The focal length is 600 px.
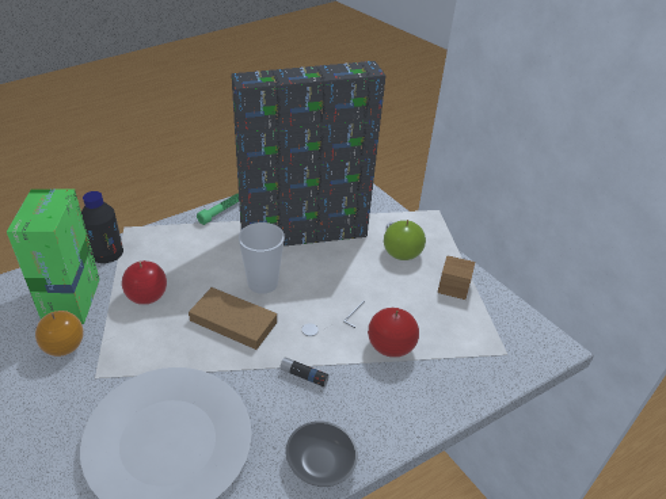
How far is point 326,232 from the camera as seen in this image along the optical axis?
1016mm

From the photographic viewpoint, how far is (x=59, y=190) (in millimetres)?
807

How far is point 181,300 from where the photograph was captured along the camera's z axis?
902 mm

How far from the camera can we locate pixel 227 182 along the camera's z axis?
9.256ft

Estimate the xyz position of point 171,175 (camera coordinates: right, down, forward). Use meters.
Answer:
(-0.788, -0.364, 2.847)

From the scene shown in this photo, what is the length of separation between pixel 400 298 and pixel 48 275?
521 millimetres

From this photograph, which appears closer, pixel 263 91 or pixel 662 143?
pixel 263 91

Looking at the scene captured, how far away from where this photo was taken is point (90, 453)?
0.680m

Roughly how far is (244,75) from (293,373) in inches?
16.74

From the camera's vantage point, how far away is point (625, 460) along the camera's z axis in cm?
183.1

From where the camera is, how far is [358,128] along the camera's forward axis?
0.900 metres

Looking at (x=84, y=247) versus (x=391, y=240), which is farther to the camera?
(x=391, y=240)

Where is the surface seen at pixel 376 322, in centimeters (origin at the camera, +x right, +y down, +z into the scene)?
(5.7, 9.8, 81.9)

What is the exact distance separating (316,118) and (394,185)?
201.5 centimetres

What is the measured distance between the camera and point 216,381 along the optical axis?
0.773m

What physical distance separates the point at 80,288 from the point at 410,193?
83.79 inches

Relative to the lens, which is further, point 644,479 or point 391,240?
point 644,479
